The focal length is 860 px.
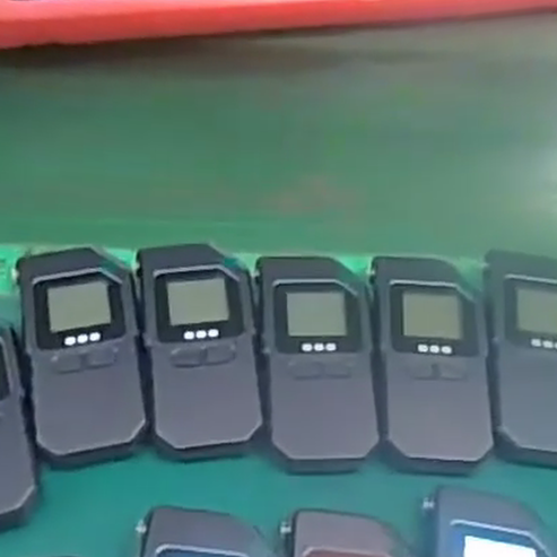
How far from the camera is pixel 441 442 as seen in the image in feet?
1.367

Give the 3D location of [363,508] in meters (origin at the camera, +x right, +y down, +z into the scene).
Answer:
(0.039, 0.105, 0.399)

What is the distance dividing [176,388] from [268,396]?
4.5 cm

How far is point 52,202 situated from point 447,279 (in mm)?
426

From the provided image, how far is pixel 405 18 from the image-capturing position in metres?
0.637

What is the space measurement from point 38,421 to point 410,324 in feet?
0.628

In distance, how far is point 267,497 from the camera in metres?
0.403

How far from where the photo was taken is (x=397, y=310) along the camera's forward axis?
0.454 metres

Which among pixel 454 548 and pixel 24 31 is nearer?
pixel 454 548

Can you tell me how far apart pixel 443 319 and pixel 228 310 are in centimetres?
11.3

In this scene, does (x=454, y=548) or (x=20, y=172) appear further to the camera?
(x=20, y=172)

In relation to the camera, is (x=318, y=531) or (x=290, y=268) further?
(x=290, y=268)

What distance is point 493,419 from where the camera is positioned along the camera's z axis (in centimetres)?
42.5

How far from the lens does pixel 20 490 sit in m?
0.396

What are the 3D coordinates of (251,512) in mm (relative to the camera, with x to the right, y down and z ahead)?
(-12, 105, 395)

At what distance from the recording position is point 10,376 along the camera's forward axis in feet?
1.392

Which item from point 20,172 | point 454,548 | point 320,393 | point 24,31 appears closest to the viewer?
point 454,548

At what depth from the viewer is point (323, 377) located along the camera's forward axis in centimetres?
43.2

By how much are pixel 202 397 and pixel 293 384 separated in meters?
0.045

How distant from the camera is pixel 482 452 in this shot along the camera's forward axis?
41.6 cm

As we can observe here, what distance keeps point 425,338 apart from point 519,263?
7.4 cm

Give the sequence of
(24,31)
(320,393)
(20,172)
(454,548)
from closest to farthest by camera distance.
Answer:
(454,548) → (320,393) → (24,31) → (20,172)

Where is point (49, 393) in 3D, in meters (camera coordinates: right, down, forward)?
(-0.111, 0.055, 0.420)
